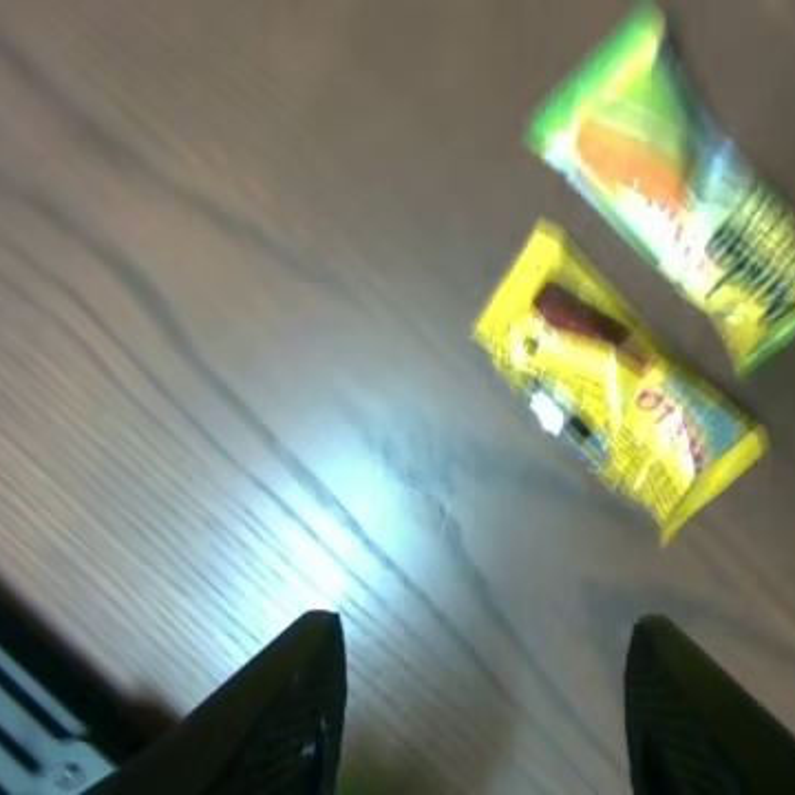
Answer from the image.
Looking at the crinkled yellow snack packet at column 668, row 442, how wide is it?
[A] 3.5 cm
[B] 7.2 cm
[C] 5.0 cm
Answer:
[C]
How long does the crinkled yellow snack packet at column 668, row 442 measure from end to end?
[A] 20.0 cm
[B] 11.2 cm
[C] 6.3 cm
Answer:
[B]
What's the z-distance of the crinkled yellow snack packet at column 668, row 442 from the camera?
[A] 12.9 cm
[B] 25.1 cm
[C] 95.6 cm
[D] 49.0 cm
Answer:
[B]
